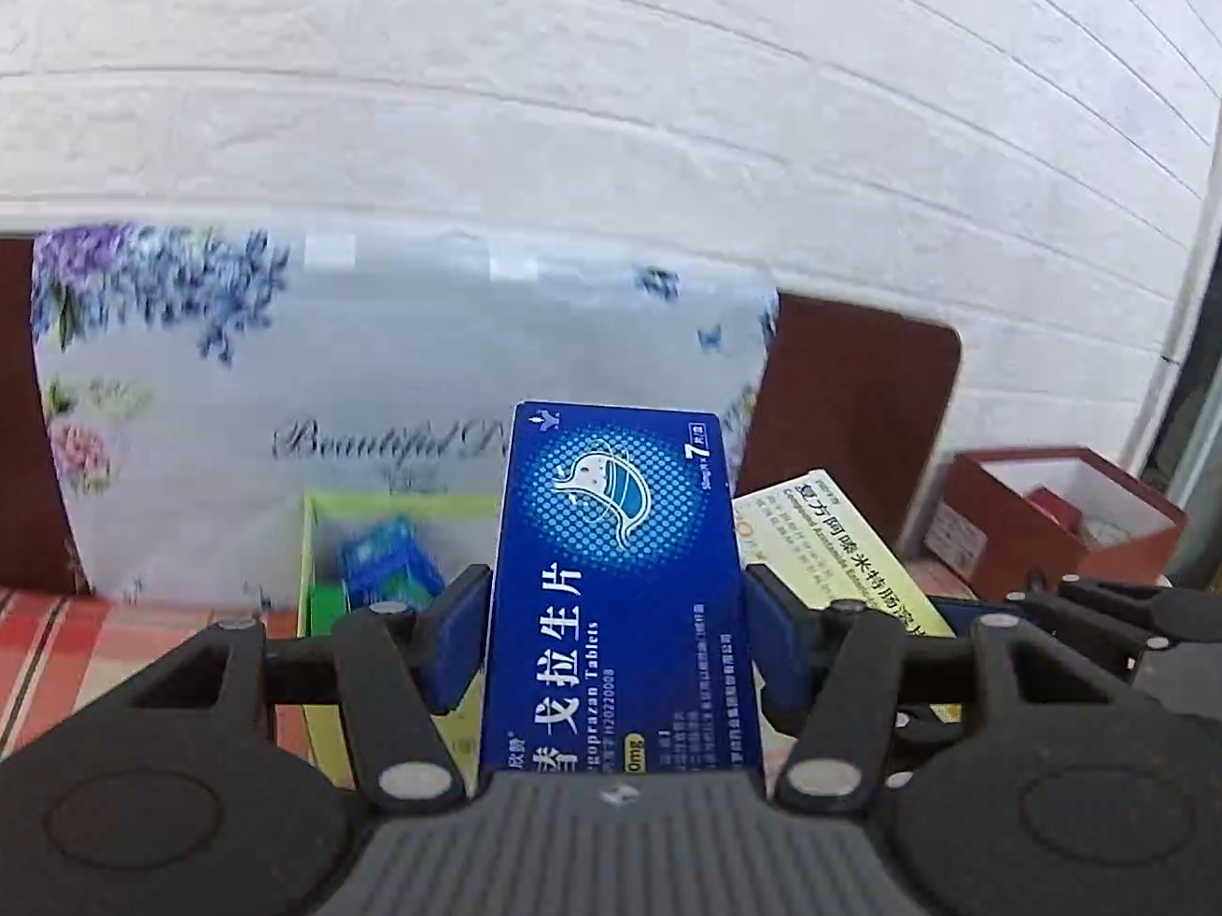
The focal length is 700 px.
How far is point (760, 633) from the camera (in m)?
0.126
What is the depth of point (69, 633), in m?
0.342
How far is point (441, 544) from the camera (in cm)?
45.5
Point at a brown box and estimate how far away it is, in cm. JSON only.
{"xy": [990, 534], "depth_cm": 58.3}
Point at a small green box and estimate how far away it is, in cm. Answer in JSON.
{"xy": [455, 526], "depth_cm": 45.4}
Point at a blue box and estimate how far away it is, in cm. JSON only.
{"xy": [616, 665], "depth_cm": 12.5}
